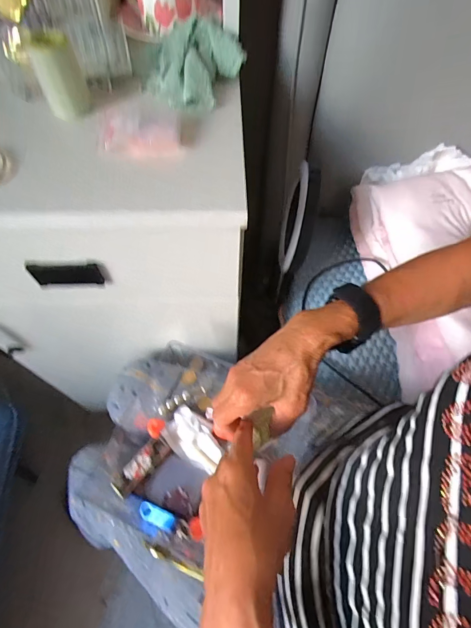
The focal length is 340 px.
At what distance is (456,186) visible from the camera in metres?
0.514

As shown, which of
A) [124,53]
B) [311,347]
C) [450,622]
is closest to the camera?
[450,622]

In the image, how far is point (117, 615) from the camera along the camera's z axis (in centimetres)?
75.4

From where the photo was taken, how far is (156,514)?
0.397m

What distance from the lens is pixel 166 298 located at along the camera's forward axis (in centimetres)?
43.5

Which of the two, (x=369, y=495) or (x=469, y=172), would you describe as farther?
(x=469, y=172)

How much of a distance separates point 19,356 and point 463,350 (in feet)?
2.204

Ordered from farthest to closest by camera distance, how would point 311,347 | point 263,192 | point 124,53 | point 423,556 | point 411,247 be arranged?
point 263,192 > point 411,247 > point 124,53 > point 311,347 > point 423,556

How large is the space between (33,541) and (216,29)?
3.260ft

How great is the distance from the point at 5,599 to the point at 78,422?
36.3cm

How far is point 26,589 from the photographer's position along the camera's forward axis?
70.1 cm

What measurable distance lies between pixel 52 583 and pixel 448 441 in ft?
3.003

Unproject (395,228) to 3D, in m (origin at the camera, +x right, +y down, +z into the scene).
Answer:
(0.240, -0.127, 0.509)

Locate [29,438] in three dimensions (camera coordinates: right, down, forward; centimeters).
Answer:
(-49.8, 30.1, 82.1)

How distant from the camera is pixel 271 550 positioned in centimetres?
22.2

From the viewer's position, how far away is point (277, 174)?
2.386 ft

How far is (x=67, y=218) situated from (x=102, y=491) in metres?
0.337

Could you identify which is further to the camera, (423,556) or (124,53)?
(124,53)

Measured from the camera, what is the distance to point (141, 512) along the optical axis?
40.1 centimetres

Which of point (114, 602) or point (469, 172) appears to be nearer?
point (469, 172)

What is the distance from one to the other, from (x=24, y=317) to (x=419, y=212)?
0.580m

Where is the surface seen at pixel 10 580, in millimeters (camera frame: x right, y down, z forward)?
(-455, 540, 688)

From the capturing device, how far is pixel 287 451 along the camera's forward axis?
43.7cm
